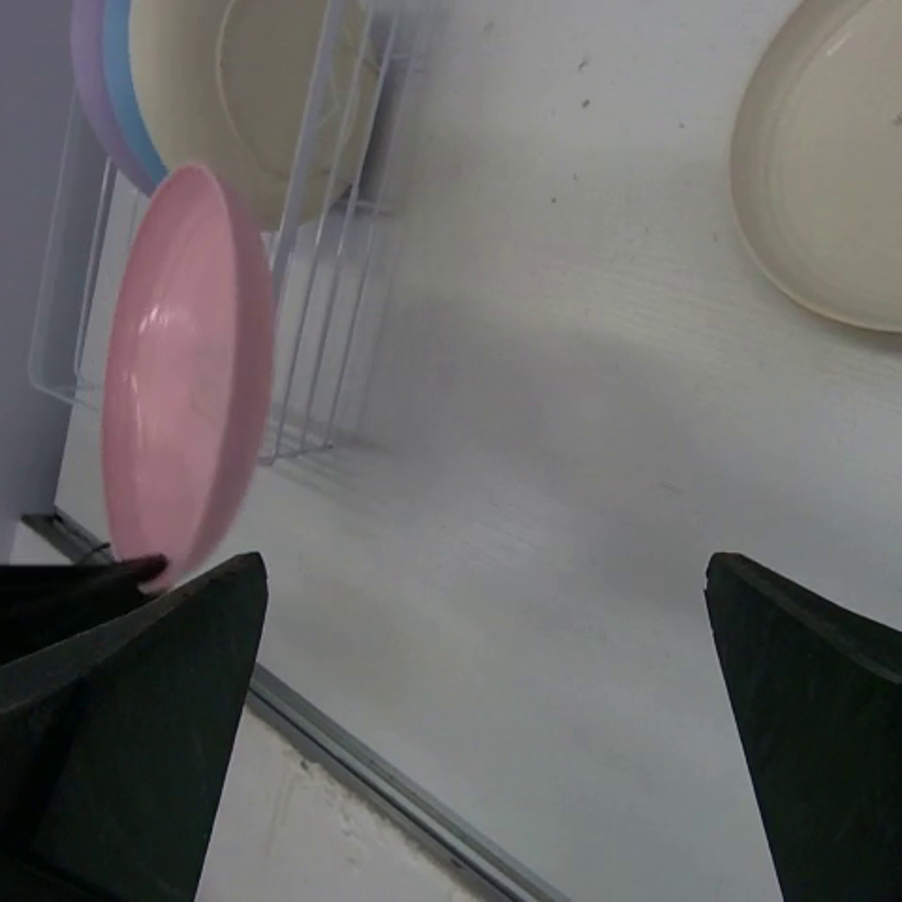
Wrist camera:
(1) Estimate the distance between the camera and the blue plate at 117,66. Tell me briefly.
Solution: Looks like 17.1 in.
(2) What's the lateral misalignment of the pink plate at 192,333 relative to the jaws? Tell me briefly.
Solution: 5.9 in to the left.
(3) need to line the fingers up with the blue plate at 117,66, which way, left or right? Answer in a sentence.
Solution: The answer is left.
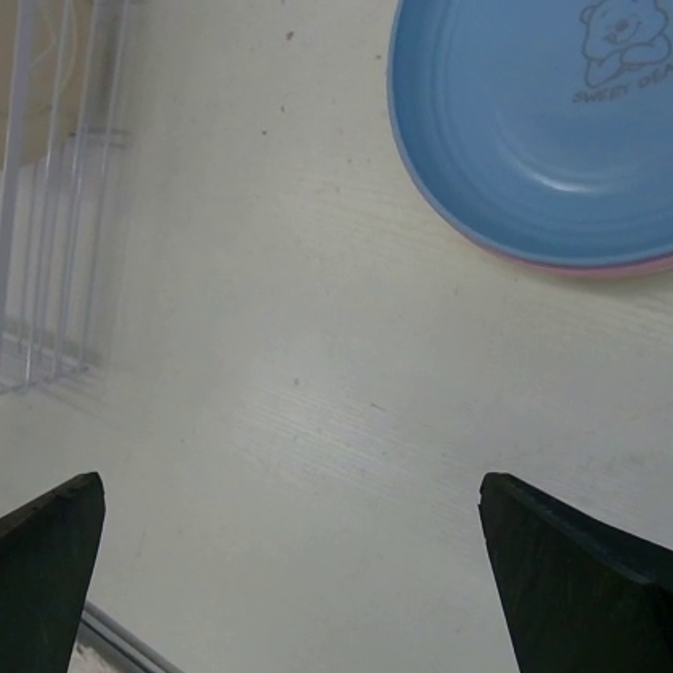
(4) Estimate the distance between the camera and the blue plate at 580,132. Tell me briefly.
Solution: Looks like 11.3 in.
(5) What's the lateral misalignment of the blue plate at 580,132 relative to the jaws? Tell me briefly.
Solution: 5.2 in to the right.
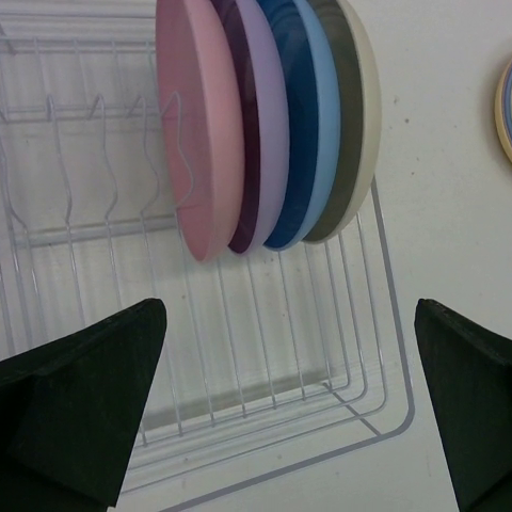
(6) Estimate the distance between the camera and the rack at 282,378. Tell me briefly.
Solution: Looks like 16.7 in.
(7) What's the lateral misalignment of the rack at 282,378 relative to the jaws? Tell me briefly.
Solution: 0.7 in to the left.
